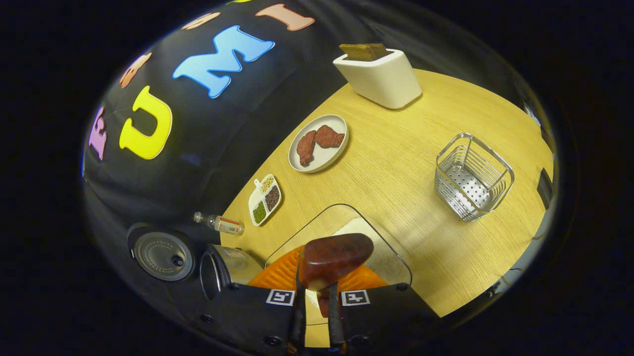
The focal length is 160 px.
Operator: Kindly provide the distance between the dark wooden spoon seen at (x=332, y=258) and the surface at (x=270, y=118). Tell me briefly.
Robot: Around 24.6 inches.
Operator: Looking at this photo, what's the depth of the surface at (x=270, y=118)? Tell me briefly.
Robot: Close to 22.2 inches.
Operator: what depth is the dark wooden spoon seen at (x=332, y=258) at
Answer in a sentence.
Robot: Its depth is about 2.7 inches.
Operator: Camera-to-surface at (x=358, y=71) range? Tell me briefly.
Robot: Roughly 10.1 inches from the viewpoint.
Operator: Taking the surface at (x=328, y=276) as the closer one, how much farther is the surface at (x=387, y=240)? Tell me briefly.
Robot: Estimated 6.5 inches.
Operator: distance camera the surface at (x=346, y=157)
Answer in a sentence.
Robot: I'd say 14.7 inches.
Operator: Depth of the surface at (x=361, y=280) from the viewer? Tell me briefly.
Robot: Depth: 3.2 inches.
